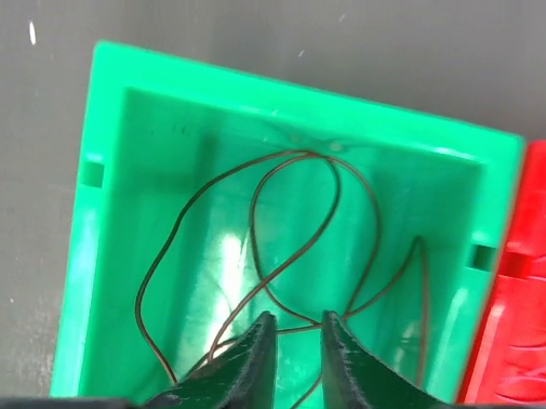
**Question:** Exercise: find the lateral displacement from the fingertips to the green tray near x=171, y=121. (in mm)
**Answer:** left by 41

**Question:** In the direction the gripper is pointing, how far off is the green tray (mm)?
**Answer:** 43

